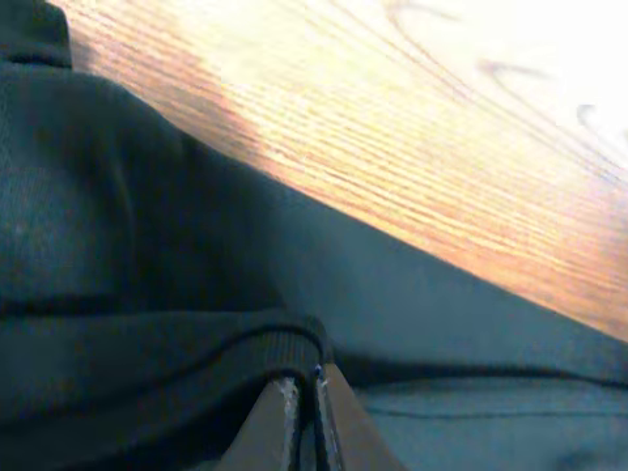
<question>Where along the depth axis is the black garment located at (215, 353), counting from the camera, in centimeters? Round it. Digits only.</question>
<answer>15</answer>
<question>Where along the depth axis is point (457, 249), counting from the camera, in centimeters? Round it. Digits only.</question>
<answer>27</answer>
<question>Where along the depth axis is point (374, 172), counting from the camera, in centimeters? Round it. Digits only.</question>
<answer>25</answer>
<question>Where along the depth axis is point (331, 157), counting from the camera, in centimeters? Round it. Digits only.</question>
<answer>24</answer>
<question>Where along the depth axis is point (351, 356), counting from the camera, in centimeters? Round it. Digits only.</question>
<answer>19</answer>
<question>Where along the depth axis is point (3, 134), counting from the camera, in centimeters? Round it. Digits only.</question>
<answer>12</answer>
